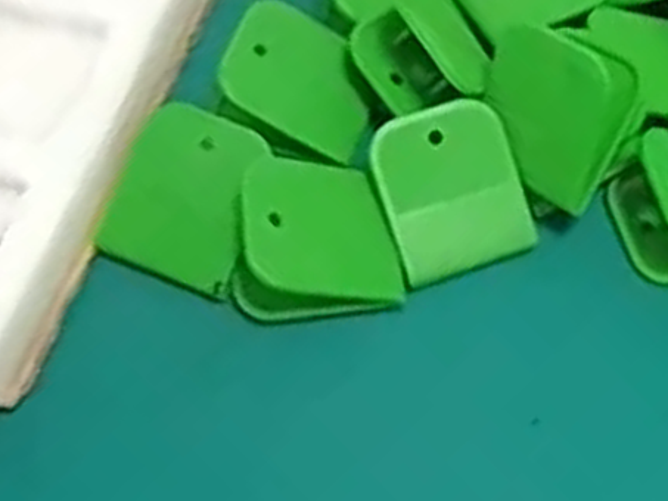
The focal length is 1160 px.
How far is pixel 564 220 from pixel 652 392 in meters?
0.067

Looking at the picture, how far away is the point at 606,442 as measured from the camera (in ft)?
1.279

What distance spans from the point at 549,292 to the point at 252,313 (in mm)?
101

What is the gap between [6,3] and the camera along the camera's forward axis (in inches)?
16.67

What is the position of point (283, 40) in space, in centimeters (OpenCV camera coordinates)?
(-1.7, -7.4, 41.9)

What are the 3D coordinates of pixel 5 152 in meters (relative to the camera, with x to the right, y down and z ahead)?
(-0.104, -0.031, 0.391)

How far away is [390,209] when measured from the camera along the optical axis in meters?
0.389

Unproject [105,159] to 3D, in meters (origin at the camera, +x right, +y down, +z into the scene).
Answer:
(-0.073, -0.030, 0.393)

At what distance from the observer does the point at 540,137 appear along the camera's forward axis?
0.385m

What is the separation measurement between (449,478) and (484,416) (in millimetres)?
24

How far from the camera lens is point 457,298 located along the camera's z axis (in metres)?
0.396

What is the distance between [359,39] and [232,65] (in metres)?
0.045

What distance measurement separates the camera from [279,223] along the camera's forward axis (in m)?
0.375

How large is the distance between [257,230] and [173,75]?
0.090 meters

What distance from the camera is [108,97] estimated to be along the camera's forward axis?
0.399 m

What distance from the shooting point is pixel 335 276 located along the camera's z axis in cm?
38.1

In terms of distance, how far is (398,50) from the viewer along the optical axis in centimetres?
41.6
